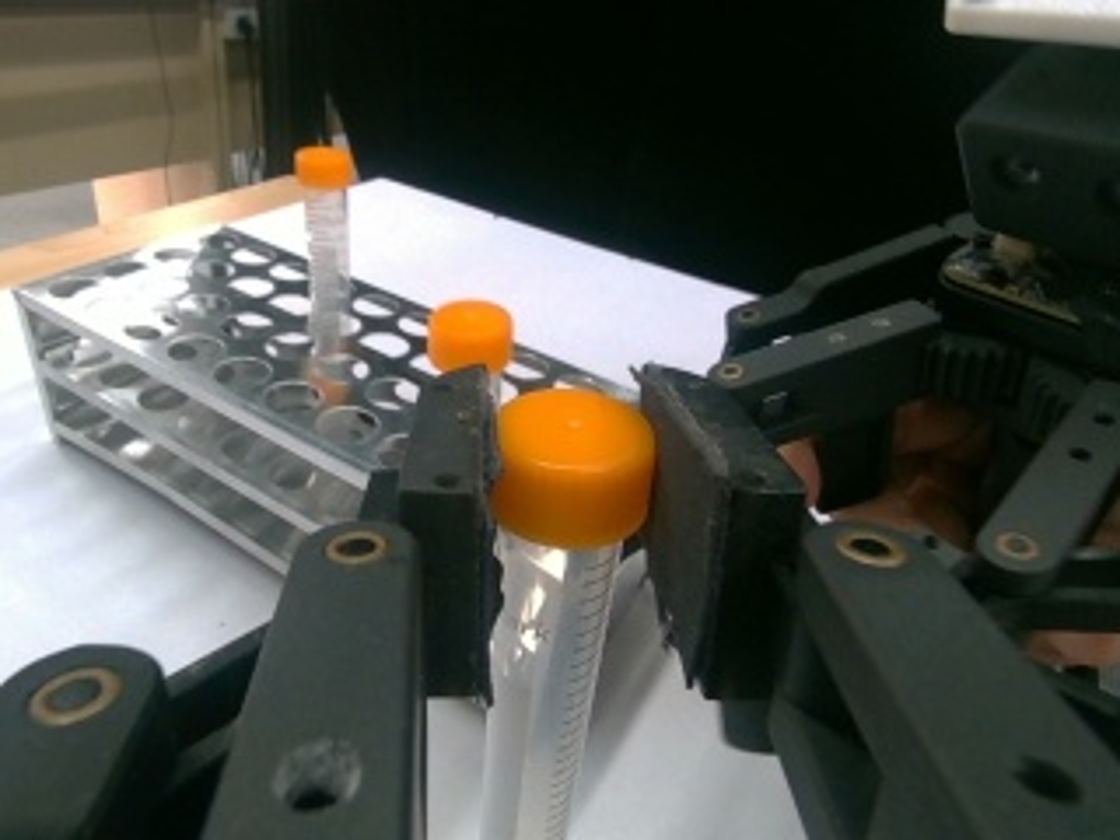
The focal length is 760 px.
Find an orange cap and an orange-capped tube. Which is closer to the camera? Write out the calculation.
Orange cap: at (467, 323), depth ≈ 18.3 cm
Orange-capped tube: at (572, 495), depth ≈ 9.1 cm
Comparison: 9.1 < 18.3
Answer: orange-capped tube
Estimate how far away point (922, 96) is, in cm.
89.6
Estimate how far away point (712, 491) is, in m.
0.08
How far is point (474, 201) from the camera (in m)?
1.39
